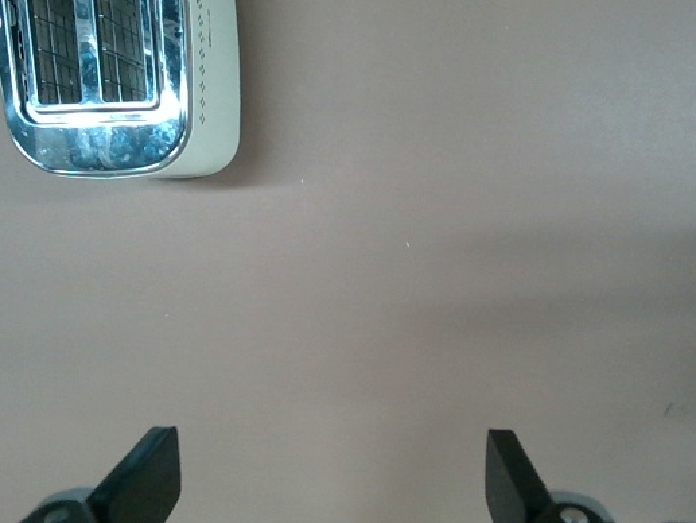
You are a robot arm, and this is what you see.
Along the gripper's forward direction, how far do the fingertips have left to the toaster at [113, 27]? Use centimeters. Return JSON.
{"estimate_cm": 28.2}
Move the jaws to point at the toaster at [113, 27]: how far each way? Use centimeters. Return JSON. Positive means right and down.
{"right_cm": -19.7, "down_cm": -23.2}
